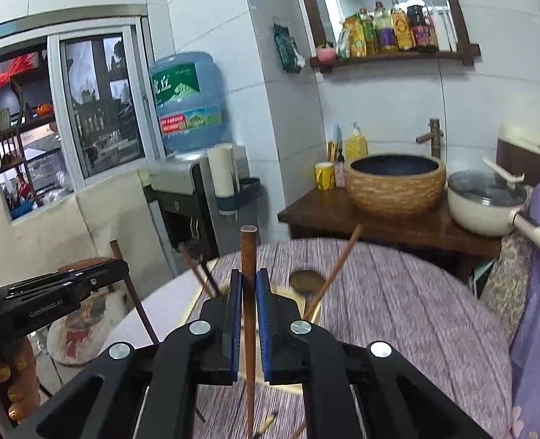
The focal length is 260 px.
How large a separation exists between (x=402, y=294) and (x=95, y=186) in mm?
1080

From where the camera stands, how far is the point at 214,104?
2.970 ft

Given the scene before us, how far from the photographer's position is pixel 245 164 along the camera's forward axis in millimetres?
1050

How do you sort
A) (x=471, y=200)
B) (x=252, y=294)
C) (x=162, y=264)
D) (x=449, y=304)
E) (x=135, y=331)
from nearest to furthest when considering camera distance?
(x=252, y=294) → (x=449, y=304) → (x=135, y=331) → (x=471, y=200) → (x=162, y=264)

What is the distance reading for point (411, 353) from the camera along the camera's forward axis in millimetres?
344

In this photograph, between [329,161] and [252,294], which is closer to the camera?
[252,294]

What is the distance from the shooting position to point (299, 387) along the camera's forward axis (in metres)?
0.33

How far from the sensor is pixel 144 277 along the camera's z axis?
108.3 centimetres

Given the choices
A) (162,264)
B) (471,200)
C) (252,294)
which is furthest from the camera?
(162,264)

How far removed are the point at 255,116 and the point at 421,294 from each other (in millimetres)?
807

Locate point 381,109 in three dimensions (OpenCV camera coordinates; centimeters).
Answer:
(49.5, -47.1, 99.5)

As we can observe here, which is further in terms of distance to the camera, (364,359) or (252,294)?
(252,294)

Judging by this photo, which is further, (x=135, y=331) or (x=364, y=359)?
(x=135, y=331)

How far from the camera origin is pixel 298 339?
0.245 ft

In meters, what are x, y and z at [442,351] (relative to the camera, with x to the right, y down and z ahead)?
(0.292, 0.220, 0.323)

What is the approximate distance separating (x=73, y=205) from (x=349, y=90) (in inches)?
49.87

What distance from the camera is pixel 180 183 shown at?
89.2 cm

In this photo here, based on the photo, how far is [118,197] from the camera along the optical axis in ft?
3.12

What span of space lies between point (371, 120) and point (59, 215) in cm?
135.7

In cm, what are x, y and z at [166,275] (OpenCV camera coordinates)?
(-50.0, 27.4, 118.1)

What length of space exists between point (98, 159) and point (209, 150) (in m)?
0.53

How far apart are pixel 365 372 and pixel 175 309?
1.815 ft

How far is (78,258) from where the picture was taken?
0.83m
